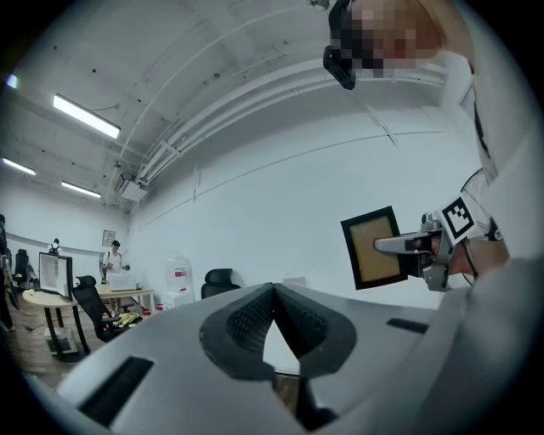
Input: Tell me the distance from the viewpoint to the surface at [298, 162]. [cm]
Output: About 117.4 centimeters.
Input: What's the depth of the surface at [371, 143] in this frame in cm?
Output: Depth: 91.9 centimeters.
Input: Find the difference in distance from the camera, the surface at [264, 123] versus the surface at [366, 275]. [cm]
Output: Around 126.7 centimeters, I think.
